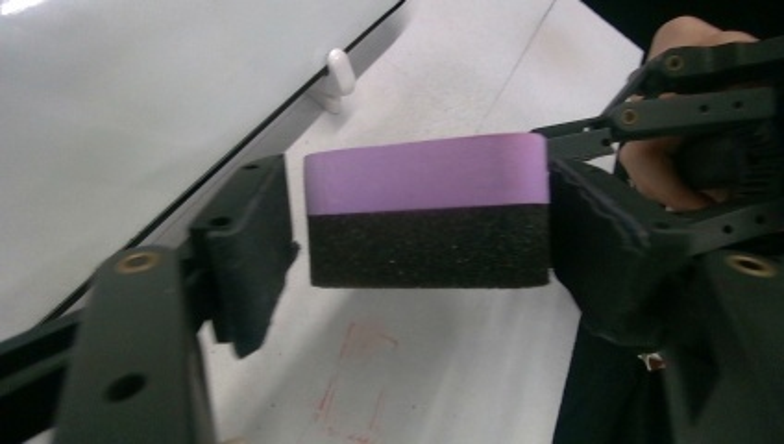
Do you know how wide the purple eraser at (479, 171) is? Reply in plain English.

Around 1.4 centimeters, I'd say.

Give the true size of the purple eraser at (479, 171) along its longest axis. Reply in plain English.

Probably 5.5 centimeters.

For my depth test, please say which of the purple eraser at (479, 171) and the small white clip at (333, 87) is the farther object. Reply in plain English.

The farther one is the small white clip.

